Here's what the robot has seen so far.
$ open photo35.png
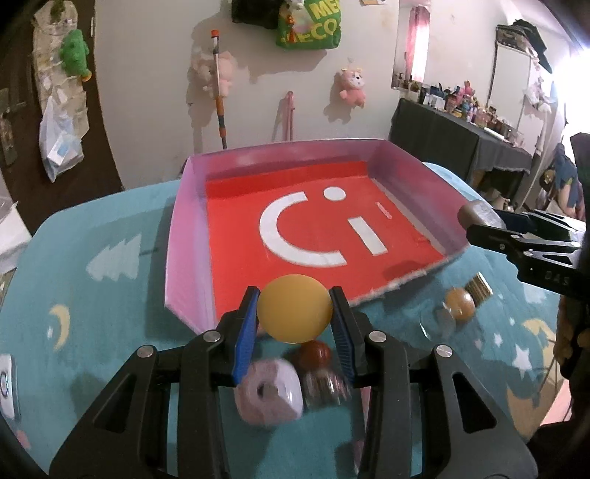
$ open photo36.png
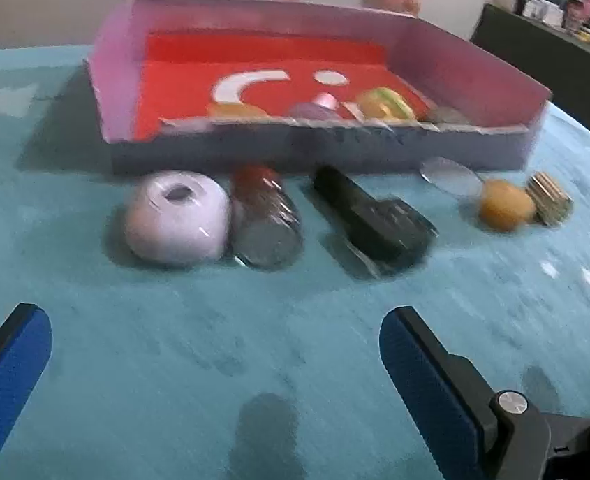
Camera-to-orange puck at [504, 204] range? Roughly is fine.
I'd estimate 9 inches.

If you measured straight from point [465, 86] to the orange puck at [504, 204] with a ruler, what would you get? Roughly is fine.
They're about 7 inches apart.

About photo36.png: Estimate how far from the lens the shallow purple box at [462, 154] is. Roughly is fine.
11 inches from the camera.

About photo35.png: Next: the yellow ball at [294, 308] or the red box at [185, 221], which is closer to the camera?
I'd say the yellow ball.

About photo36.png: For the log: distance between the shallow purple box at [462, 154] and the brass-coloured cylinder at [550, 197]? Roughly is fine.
Best guess: 3 inches.

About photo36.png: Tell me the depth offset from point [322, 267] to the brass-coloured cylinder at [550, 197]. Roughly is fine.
The brass-coloured cylinder at [550, 197] is 2 inches farther back.

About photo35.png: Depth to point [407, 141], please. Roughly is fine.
About 50 inches.

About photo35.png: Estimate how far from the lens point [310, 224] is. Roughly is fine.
Approximately 11 inches.

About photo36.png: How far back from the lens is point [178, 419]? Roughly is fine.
It's 5 inches away.

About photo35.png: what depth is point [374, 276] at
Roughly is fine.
Approximately 8 inches.

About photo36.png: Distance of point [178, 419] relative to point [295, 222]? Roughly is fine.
Best guess: 4 inches.

